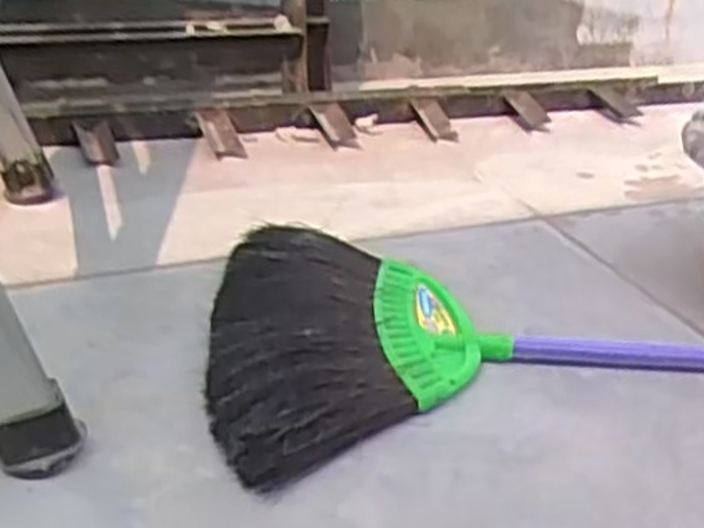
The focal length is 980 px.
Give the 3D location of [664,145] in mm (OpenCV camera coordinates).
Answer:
(446, -169, 1374)

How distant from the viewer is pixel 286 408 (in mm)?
669

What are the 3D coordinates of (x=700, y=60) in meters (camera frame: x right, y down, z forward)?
(0.658, -0.385, 1.819)

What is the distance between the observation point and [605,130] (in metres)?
1.382

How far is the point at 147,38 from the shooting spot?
4.259ft

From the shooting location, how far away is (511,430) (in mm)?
708

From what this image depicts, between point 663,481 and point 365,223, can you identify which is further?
point 365,223

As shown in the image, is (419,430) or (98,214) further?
(98,214)

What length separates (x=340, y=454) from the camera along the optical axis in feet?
2.190

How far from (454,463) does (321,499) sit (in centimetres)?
9.6

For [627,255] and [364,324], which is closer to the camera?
[364,324]

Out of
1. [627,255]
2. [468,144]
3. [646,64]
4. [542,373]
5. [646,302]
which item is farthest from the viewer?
[646,64]

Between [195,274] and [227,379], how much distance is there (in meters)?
0.232

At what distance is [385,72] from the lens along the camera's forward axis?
5.080 feet

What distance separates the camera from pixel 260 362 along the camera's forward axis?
727mm

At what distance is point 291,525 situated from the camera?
61.6 centimetres

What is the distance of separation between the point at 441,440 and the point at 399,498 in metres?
0.072

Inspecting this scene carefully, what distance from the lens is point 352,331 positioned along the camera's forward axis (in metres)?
0.796

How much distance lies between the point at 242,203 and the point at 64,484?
0.496 meters

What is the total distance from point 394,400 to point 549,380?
0.472 feet

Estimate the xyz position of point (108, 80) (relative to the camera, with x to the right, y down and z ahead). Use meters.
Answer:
(-0.323, -0.244, 1.386)

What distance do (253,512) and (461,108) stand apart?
34.73 inches

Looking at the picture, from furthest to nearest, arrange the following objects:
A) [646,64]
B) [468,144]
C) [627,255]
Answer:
[646,64], [468,144], [627,255]
